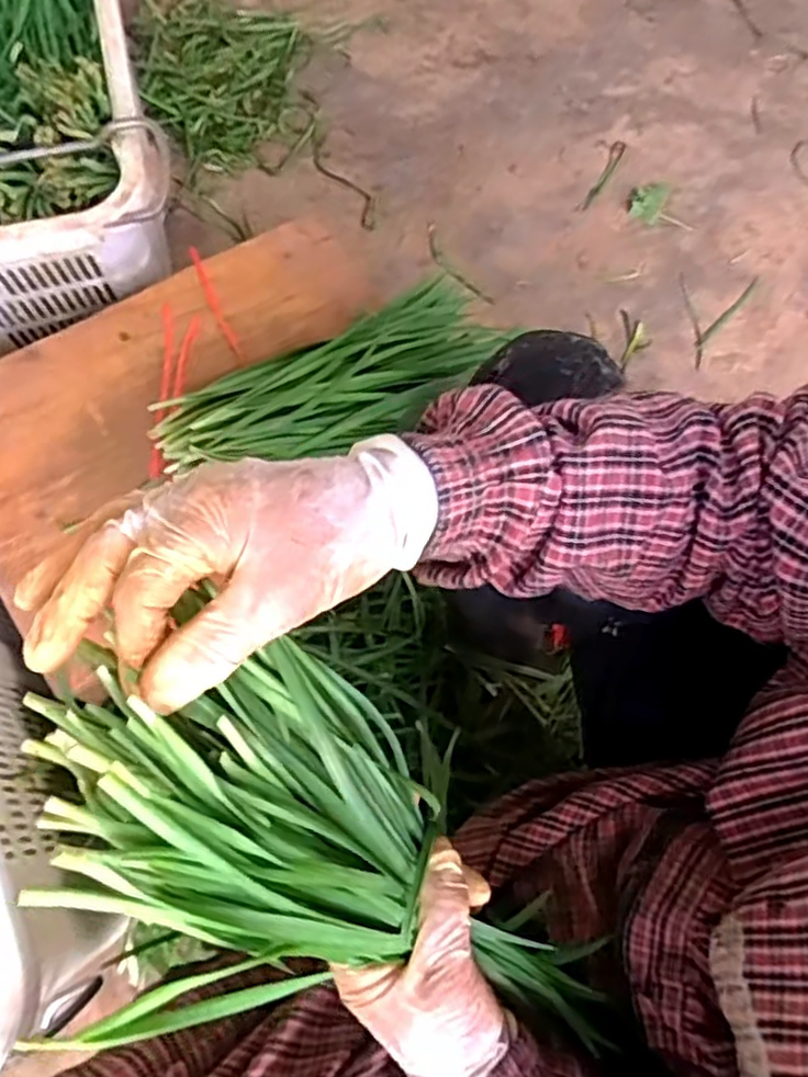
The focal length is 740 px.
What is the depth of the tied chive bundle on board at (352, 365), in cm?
70.3
